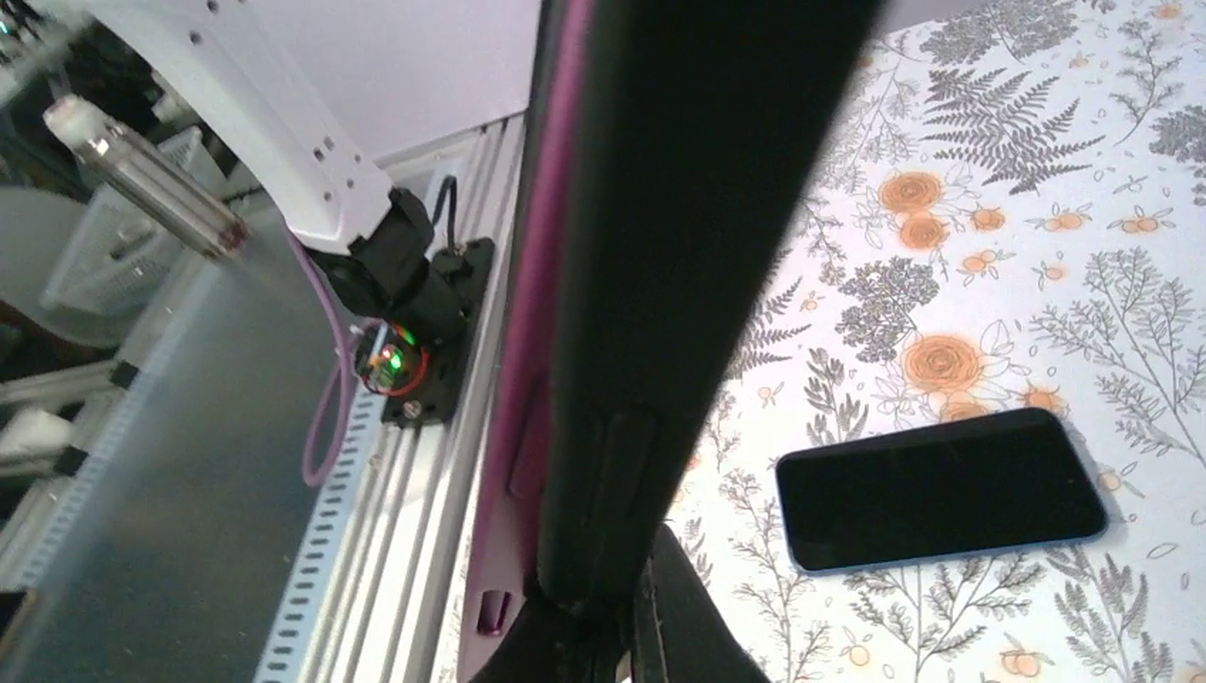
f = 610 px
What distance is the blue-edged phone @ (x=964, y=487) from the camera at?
31.0cm

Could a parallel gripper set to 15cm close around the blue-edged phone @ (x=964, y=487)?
Yes

